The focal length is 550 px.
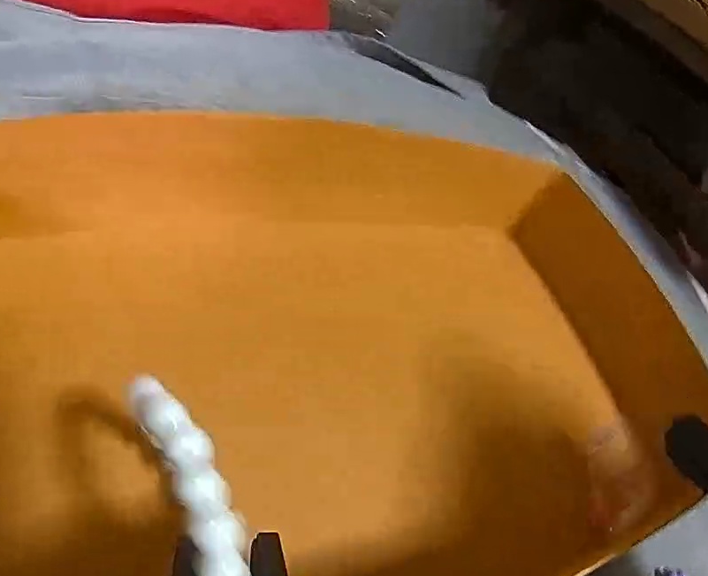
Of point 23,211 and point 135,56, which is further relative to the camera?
point 135,56

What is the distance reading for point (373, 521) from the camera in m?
0.17

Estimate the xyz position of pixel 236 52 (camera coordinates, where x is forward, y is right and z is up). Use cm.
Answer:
(44.9, -9.1, 21.5)

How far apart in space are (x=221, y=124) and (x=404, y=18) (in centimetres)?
85.1

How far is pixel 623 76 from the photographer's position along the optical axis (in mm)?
856

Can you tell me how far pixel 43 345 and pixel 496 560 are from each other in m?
0.19

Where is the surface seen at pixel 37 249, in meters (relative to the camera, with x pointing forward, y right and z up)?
(0.206, -0.133, 0.022)

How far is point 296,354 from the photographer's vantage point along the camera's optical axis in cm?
21.6

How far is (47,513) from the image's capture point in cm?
13.4

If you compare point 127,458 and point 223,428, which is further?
point 223,428

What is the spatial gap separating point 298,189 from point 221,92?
162 millimetres

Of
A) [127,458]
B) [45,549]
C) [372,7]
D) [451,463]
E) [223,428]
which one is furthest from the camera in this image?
[372,7]

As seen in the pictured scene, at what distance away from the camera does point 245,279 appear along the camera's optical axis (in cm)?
23.6

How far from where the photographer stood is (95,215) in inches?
8.48

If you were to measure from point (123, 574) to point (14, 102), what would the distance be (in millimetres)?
308

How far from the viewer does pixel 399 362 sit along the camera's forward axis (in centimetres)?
23.4

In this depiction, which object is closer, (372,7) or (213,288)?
(213,288)

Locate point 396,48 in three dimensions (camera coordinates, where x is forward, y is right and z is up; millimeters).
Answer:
(972, 102, 460)

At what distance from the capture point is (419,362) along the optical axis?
0.24 m

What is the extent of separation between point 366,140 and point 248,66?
22.8cm

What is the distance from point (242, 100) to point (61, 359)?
9.90 inches

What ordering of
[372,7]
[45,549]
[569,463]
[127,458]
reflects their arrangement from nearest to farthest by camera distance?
[45,549] → [127,458] → [569,463] → [372,7]

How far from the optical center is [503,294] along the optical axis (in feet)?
1.00
